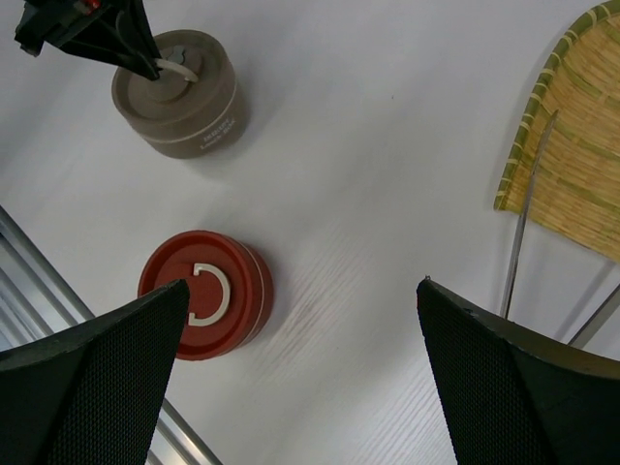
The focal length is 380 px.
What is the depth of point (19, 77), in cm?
51.6
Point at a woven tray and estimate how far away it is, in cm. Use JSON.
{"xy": [575, 202], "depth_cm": 30.9}
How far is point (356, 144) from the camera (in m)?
0.383
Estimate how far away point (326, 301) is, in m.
0.366
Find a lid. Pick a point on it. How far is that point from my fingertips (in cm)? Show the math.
Where the fingertips would meet: pixel (300, 287), depth ~ 14.9 cm
Lid: pixel (220, 270), depth ~ 33.2 cm
Ahead = object depth - fingertip depth = 33.2 - 14.9 = 18.3 cm
Right of the fingertips ~ -7.5 cm
Down from the fingertips ~ 1.0 cm
Straight-line distance = sqrt(ahead**2 + right**2 + down**2) = sqrt(18.3**2 + (-7.5)**2 + 1.0**2) = 19.8 cm
